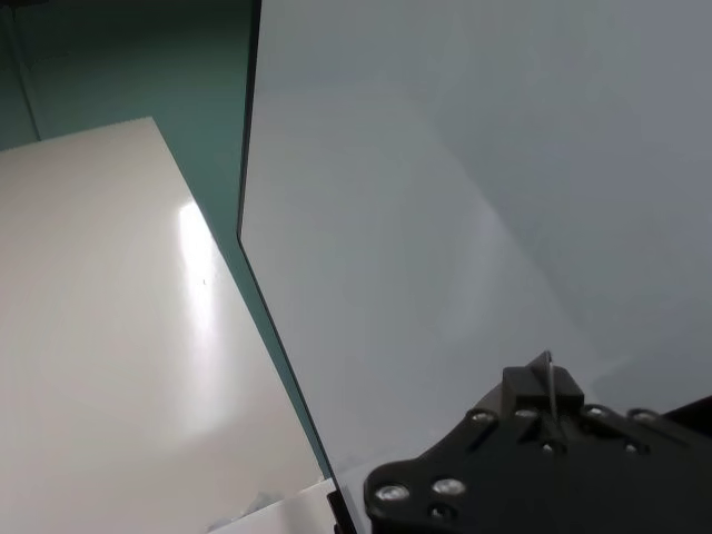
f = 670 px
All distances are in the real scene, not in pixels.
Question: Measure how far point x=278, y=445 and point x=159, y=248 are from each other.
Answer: 1.8 ft

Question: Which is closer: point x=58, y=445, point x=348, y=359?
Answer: point x=348, y=359

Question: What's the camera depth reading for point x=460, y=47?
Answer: 1.1 ft

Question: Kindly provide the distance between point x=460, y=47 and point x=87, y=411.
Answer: 3.7 ft

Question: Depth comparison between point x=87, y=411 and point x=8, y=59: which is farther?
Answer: point x=8, y=59

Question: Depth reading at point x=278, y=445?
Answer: 4.1 ft

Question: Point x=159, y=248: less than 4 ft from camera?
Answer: no

